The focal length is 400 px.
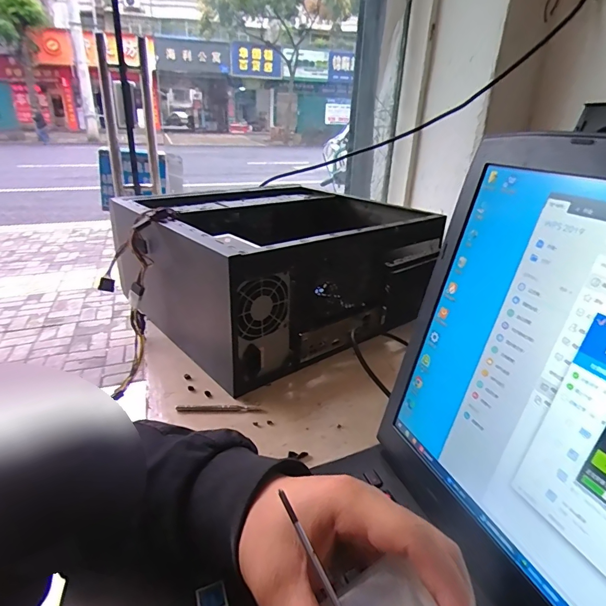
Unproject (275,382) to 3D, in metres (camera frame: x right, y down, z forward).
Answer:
(-0.036, 0.101, 0.516)

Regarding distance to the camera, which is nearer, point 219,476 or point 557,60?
point 219,476

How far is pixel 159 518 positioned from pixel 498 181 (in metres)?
0.303

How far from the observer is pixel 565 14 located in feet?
2.046

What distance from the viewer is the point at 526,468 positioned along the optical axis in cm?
23.6

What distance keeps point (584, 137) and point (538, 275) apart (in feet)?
0.248

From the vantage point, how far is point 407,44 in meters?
0.839

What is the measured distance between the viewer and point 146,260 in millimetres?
535

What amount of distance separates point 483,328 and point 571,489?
3.98 inches

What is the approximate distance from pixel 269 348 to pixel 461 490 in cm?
27.7

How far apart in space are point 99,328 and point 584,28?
2125 millimetres

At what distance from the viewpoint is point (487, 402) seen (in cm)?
26.3

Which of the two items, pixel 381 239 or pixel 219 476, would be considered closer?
pixel 219 476

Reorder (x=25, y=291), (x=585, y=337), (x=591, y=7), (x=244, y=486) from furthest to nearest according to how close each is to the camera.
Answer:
(x=25, y=291)
(x=591, y=7)
(x=244, y=486)
(x=585, y=337)

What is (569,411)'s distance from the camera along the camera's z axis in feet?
0.711

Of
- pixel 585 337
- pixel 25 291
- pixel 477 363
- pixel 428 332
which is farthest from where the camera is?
pixel 25 291

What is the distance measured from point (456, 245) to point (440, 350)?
3.10 inches

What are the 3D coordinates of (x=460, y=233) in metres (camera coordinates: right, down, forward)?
(0.113, -0.050, 0.290)

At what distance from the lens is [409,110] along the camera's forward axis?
88.6 centimetres

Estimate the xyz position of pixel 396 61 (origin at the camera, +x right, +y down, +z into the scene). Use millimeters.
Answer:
(197, -511, 857)

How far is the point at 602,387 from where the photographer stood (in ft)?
0.667

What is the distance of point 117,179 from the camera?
1.336 metres

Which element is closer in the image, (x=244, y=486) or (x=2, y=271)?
(x=244, y=486)
